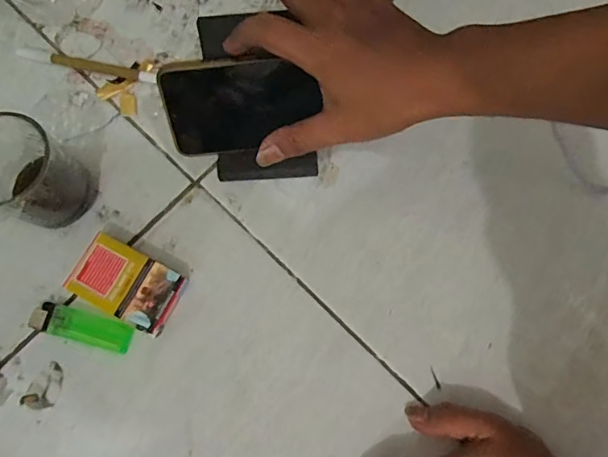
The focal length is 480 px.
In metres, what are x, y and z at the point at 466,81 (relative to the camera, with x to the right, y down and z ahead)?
(0.097, -0.088, 0.283)

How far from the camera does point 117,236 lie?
0.408 metres

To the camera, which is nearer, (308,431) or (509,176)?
(308,431)

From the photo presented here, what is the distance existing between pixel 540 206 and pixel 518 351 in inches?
4.87

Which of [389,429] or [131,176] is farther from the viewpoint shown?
[131,176]

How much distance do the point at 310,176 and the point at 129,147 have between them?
16.3 cm

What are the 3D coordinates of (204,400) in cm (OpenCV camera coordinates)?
(-7.6, 13.3, 37.1)

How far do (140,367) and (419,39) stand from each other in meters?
0.314

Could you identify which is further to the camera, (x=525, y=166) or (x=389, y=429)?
(x=525, y=166)

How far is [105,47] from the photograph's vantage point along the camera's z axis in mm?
449

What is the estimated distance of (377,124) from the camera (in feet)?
1.014

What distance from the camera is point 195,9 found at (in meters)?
0.454

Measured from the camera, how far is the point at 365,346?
0.386 metres

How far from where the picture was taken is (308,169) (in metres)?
0.413

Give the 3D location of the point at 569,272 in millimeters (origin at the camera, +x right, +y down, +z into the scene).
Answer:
(218, 36, 390)

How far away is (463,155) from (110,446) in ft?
1.214

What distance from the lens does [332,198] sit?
0.407 metres

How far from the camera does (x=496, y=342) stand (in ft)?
1.238

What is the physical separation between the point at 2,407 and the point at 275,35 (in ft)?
1.141

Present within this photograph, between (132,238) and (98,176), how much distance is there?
66mm

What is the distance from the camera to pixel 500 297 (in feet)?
1.253
